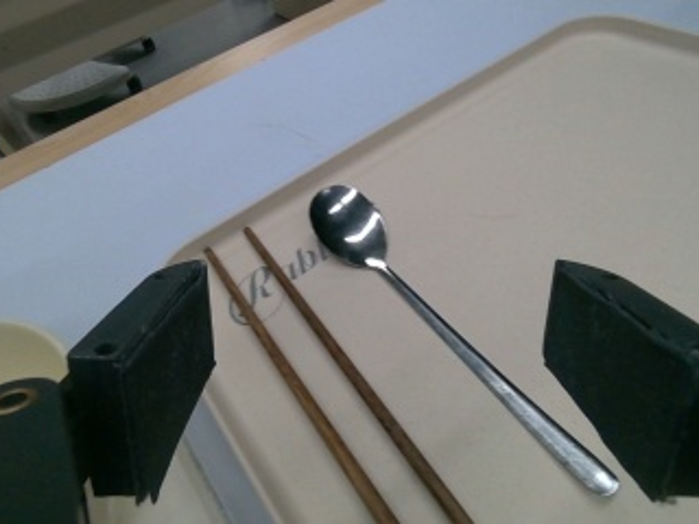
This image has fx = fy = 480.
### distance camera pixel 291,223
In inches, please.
10.8 in

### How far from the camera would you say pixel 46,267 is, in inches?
11.2 in

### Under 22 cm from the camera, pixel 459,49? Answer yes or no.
No

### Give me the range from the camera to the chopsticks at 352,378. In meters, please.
0.202 m

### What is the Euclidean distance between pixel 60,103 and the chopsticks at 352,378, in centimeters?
176.4 cm

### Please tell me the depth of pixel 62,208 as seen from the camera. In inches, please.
12.6 in

